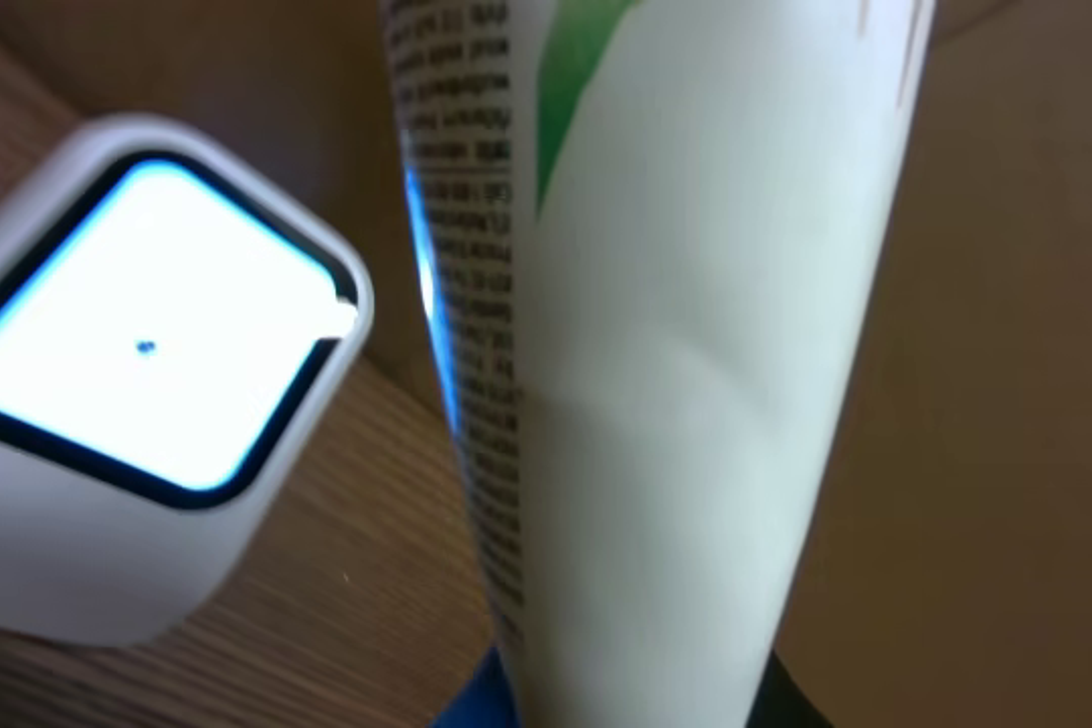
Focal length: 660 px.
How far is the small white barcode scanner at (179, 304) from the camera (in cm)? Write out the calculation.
Physical size ~ 13.4 cm
Edges: (179, 126), (179, 619)
Size in the image = 619 - 126 = 493 px
Depth = focal length * physical size / size in the image = 660 * 13.4 / 493 = 17.9 cm
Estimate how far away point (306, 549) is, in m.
0.251
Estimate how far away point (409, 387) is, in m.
0.317
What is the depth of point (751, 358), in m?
0.055
